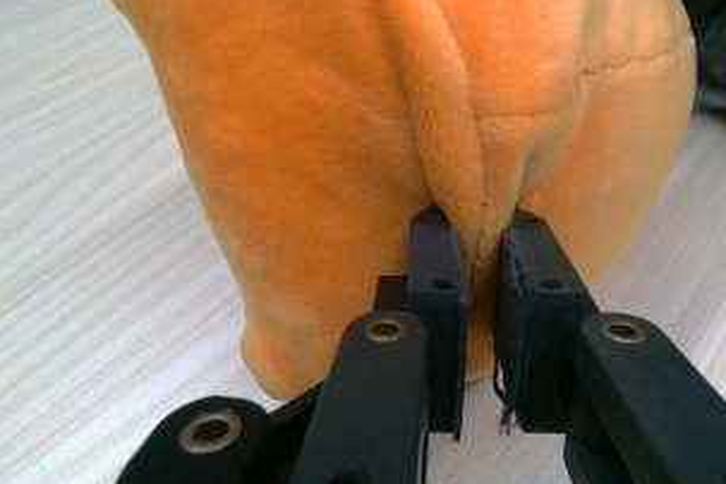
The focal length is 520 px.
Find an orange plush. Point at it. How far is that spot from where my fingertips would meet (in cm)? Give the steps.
Where the fingertips would meet: at (476, 254), depth ~ 11.2 cm
Orange plush: at (401, 94), depth ~ 9.1 cm
Forward = object depth - fingertip depth = 9.1 - 11.2 = -2.1 cm
Right of the fingertips ~ -1.5 cm
Down from the fingertips ~ -2.9 cm
Straight-line distance = sqrt(forward**2 + right**2 + down**2) = sqrt((-2.1)**2 + (-1.5)**2 + (-2.9)**2) = 3.9 cm
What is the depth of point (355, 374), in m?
0.063
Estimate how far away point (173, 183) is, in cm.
19.6
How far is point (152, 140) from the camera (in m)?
0.211
